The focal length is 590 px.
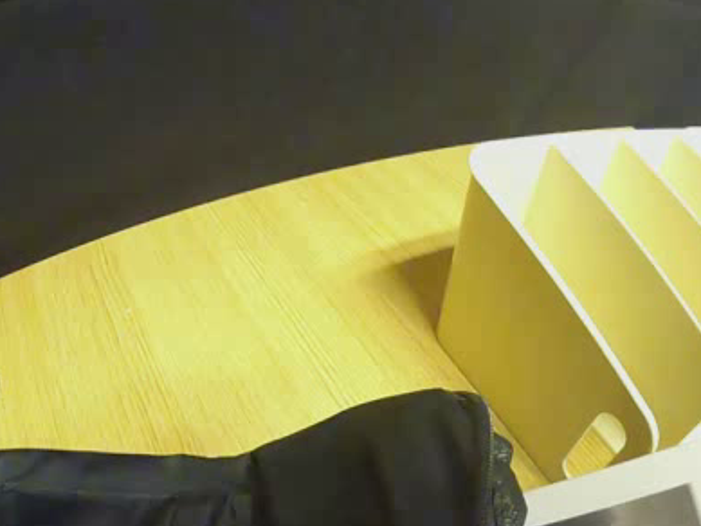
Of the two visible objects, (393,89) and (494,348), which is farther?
(393,89)

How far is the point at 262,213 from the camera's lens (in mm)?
635

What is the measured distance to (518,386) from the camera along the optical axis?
1.316 feet

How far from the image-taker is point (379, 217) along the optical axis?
2.103ft

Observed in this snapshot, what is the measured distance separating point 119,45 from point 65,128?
0.097 metres

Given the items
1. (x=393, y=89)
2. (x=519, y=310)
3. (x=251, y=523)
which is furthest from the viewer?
(x=393, y=89)

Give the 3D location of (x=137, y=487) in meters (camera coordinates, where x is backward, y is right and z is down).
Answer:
(-0.295, -0.128, 0.138)

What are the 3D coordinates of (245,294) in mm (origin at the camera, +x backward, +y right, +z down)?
(-536, -98, 31)

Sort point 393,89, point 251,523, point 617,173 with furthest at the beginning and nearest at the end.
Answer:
point 393,89
point 617,173
point 251,523

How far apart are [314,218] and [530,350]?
0.325 m

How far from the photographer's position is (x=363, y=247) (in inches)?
23.53

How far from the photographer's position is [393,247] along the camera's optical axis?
1.972 ft

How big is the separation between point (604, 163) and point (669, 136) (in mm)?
102

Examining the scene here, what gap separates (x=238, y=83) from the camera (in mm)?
526

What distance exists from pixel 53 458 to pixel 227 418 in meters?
0.150

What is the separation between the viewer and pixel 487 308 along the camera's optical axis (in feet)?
1.371

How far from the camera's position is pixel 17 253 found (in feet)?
1.769

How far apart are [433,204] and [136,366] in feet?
1.261

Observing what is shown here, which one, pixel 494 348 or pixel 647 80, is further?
pixel 647 80

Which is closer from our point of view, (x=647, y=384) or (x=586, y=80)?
(x=647, y=384)

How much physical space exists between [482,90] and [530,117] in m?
0.114

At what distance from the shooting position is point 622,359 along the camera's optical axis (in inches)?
15.99

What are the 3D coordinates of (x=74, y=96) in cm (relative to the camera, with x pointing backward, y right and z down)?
(-44.5, -23.5, -17.9)
